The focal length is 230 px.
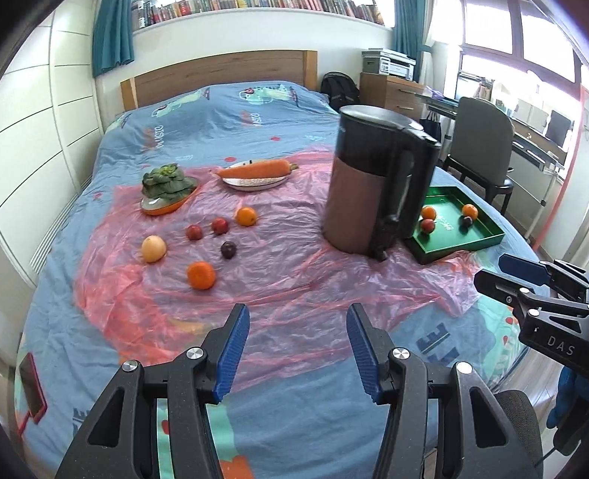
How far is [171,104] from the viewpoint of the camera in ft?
3.395

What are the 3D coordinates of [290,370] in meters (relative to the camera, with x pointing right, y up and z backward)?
(-0.005, -0.156, -0.242)

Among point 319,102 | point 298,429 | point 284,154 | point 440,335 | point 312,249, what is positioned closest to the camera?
point 298,429

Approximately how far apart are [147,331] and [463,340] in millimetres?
473

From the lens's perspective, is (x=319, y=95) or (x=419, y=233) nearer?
(x=419, y=233)

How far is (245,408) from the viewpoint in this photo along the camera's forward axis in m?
0.205

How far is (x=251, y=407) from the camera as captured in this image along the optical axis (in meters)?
0.206

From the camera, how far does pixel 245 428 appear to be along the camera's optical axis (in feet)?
0.610

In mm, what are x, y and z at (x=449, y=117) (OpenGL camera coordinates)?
(1093, 881, -1178)

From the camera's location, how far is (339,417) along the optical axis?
197mm

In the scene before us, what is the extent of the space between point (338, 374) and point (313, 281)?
0.148m

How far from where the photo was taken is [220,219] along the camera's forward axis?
431 millimetres

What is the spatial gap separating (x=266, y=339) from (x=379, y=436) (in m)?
0.191

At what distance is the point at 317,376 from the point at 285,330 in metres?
0.074

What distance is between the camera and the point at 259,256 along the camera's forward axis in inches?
14.98

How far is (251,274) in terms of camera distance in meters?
0.356

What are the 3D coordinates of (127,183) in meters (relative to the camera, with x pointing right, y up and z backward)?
(-0.605, 0.210, -0.654)

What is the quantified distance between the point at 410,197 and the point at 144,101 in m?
1.905

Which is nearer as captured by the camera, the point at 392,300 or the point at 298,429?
the point at 298,429

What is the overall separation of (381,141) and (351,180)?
0.253 ft

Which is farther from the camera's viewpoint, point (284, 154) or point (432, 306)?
point (284, 154)

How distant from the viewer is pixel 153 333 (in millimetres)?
265

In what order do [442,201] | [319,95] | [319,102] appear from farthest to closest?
[319,95]
[319,102]
[442,201]
